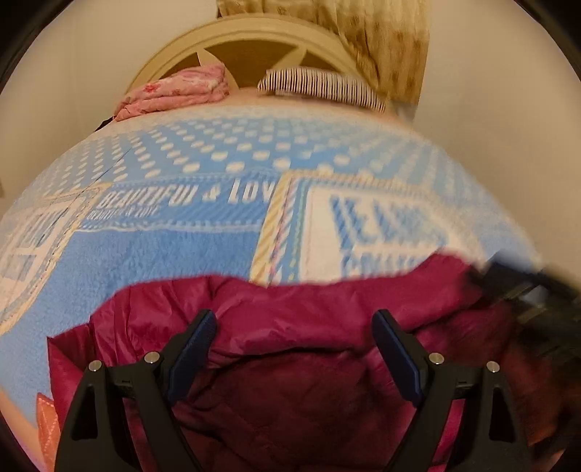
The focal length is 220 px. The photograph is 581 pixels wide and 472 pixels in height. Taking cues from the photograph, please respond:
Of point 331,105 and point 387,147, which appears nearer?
point 387,147

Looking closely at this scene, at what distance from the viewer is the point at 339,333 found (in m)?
0.12

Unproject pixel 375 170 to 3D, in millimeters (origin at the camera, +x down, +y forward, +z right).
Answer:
(-148, 379, 154)

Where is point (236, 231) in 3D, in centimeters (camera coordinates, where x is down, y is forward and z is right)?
(-1.9, 22.5, -5.7)

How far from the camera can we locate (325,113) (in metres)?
0.70

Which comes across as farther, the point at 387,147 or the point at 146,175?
the point at 387,147

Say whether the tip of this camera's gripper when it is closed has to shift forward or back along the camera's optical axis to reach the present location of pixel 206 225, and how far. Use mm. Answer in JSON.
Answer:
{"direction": "forward", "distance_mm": 96}

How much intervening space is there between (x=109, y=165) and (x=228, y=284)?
17.51 inches

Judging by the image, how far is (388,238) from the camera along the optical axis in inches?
9.63

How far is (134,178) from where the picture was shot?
0.29 meters

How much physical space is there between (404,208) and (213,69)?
4.071 ft

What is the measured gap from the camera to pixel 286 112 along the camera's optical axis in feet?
2.09

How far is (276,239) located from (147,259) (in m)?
0.13

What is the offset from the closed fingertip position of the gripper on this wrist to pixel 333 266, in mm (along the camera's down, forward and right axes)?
(-19, 75, 38)

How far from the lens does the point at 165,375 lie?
0.06 metres

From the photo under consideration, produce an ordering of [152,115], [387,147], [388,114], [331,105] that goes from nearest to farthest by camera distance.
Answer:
[387,147], [152,115], [331,105], [388,114]

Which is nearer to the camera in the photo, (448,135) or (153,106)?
(153,106)

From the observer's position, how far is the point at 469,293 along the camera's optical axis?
13.7cm

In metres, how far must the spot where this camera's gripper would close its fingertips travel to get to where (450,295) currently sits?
0.12

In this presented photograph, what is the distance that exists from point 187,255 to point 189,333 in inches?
4.96

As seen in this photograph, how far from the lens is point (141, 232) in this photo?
0.21 m

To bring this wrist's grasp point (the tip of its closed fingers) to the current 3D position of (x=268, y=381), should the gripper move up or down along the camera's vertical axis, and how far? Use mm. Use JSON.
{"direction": "down", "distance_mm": 36}

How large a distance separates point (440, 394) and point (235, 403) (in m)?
0.10

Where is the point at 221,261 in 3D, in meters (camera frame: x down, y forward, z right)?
(0.011, 0.195, -0.064)

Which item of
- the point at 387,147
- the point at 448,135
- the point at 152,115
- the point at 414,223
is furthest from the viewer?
the point at 448,135

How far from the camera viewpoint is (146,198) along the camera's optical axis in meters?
0.25

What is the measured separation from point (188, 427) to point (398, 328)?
122mm
